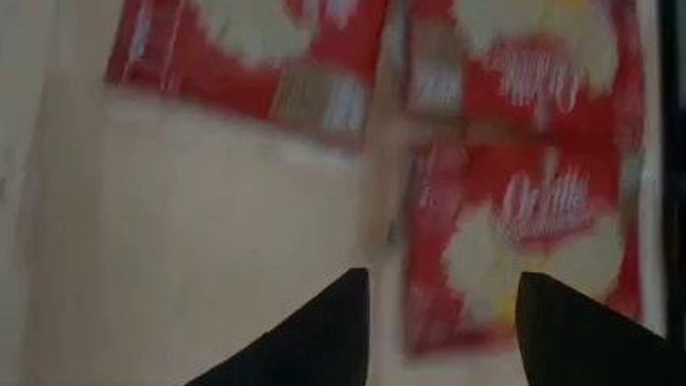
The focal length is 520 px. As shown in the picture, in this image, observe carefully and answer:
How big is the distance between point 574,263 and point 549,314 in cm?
23.8

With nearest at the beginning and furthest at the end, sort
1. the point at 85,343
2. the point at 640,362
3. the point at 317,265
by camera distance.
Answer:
the point at 640,362 → the point at 85,343 → the point at 317,265

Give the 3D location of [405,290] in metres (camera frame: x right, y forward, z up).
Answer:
(0.033, 0.267, -0.051)

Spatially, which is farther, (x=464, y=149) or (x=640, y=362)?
(x=464, y=149)

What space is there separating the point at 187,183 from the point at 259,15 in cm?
8.1

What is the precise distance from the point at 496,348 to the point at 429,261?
0.06 meters

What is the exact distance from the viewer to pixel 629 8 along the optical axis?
1.071 feet

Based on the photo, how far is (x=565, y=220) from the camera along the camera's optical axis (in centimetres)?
29.7

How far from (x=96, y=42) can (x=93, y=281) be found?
0.10m

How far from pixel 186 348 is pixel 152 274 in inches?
1.37

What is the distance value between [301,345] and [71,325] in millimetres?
179

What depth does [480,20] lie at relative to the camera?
0.28m

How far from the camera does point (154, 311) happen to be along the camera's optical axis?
0.23 m

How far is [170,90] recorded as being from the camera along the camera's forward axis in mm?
229

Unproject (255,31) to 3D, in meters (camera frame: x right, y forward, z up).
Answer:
(-0.038, 0.238, 0.072)

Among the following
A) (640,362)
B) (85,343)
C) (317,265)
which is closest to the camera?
(640,362)

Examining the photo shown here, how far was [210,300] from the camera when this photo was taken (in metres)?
0.23

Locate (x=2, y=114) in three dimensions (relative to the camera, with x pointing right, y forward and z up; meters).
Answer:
(-0.130, 0.215, 0.030)

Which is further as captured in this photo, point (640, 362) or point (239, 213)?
point (239, 213)

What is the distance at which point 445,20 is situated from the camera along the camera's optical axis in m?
0.27

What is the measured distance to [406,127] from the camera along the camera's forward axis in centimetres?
27.1

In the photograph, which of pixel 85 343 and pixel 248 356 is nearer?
pixel 248 356

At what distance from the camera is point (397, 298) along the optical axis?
0.27m
